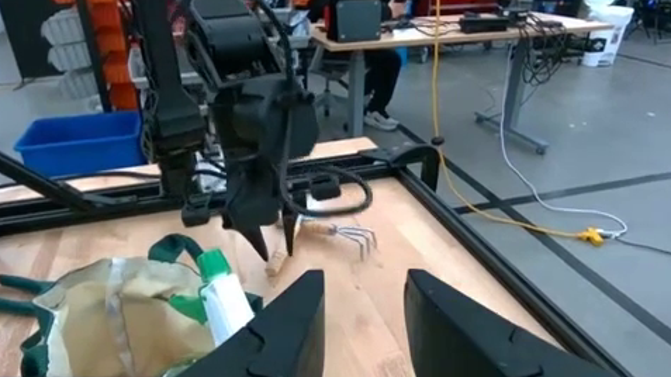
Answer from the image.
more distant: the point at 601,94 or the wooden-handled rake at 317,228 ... The point at 601,94.
